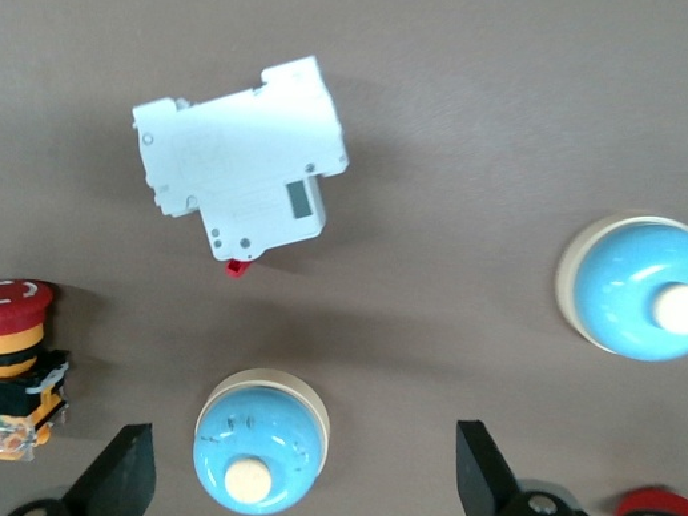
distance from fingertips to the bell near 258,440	64 millimeters
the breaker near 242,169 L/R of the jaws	left
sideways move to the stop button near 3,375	left 137 millimeters
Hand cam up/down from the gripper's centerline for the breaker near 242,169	up
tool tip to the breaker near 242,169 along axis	44 millimeters
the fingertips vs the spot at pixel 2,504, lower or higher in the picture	higher
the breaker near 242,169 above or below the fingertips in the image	above
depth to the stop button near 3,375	226 millimeters
